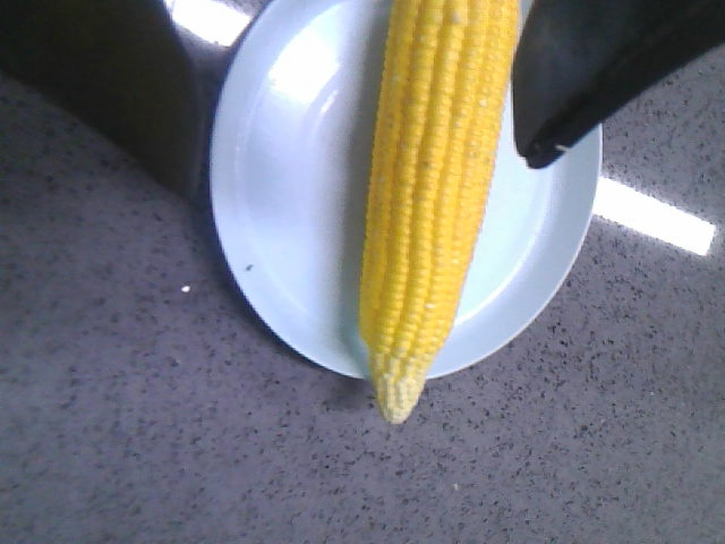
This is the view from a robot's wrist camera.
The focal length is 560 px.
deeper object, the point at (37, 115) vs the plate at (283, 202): The plate at (283, 202)
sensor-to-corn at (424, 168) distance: 202 millimetres
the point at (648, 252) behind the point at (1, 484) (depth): 110 millimetres
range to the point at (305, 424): 258 millimetres
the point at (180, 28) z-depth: 202 millimetres
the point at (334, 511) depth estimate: 276 millimetres
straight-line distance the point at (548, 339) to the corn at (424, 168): 150 millimetres
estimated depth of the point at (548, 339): 308 millimetres
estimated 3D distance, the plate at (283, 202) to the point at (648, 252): 219 millimetres
